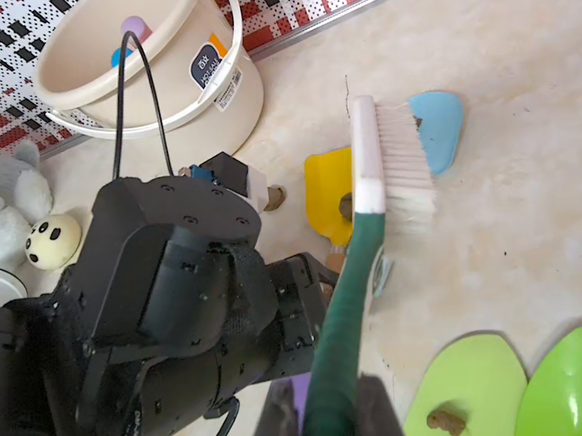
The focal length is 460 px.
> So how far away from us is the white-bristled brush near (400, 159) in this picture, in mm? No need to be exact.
170 millimetres
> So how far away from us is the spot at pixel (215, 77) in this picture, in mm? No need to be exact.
471 millimetres
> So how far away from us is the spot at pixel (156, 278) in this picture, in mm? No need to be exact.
199 millimetres
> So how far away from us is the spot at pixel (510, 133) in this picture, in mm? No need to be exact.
399 millimetres
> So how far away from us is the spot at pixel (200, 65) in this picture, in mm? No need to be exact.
462 millimetres
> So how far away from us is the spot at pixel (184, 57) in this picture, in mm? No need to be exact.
443 millimetres
